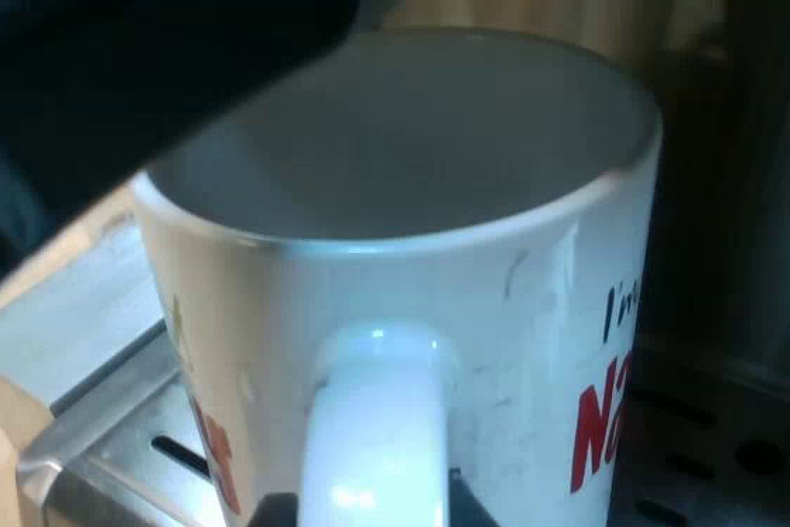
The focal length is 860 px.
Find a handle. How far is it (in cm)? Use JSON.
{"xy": [373, 490], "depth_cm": 9.2}
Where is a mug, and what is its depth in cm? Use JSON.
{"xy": [396, 247], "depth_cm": 11.1}
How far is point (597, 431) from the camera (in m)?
0.145
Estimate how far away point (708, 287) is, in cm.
21.0
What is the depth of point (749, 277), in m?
0.202
